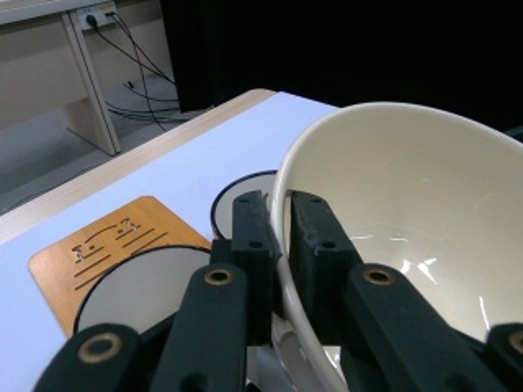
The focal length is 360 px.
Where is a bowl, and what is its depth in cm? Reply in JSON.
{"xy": [461, 209], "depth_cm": 13.8}
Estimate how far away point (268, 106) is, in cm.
56.9
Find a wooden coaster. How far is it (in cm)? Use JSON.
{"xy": [141, 227], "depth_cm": 36.4}
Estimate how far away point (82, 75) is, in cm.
154.7
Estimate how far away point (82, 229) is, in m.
0.369
